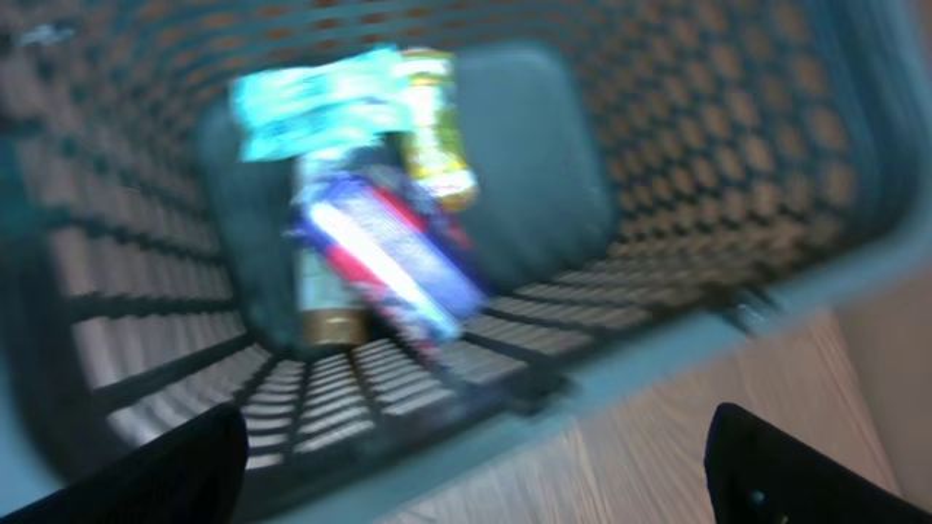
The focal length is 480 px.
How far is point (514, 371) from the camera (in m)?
0.20
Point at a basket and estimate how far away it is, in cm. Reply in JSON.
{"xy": [690, 147], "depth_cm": 37.9}
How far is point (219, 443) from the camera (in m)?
0.09
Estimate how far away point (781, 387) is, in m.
0.56
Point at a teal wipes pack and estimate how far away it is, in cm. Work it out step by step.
Location: (322, 108)
Opposite edges: (240, 124), (404, 89)
Size in the image = sqrt((404 - 240)^2 + (124 - 89)^2) = 168 px
Physical size: about 13.2 cm
Depth = focal length * physical size / size in the image = 480 * 13.2 / 168 = 37.7 cm
